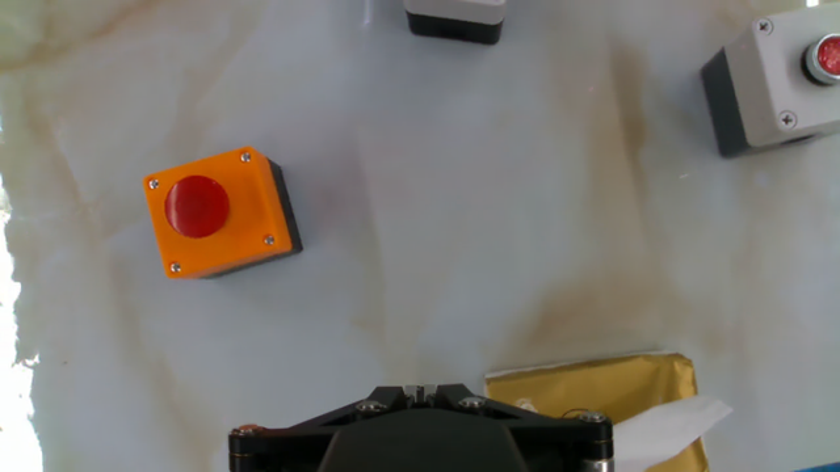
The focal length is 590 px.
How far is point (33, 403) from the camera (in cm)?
46.0
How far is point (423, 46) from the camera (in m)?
0.47
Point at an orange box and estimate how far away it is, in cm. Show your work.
Position in the image: (219, 209)
Endpoints: (155, 231), (288, 196)
Size in pixels = √((288 - 155)² + (231 - 196)²) = 138 px
Real size ≈ 9.4 cm
Depth = focal length · real size / size in pixels = 590 · 9.4 / 138 = 40.2 cm
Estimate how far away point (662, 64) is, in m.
0.45
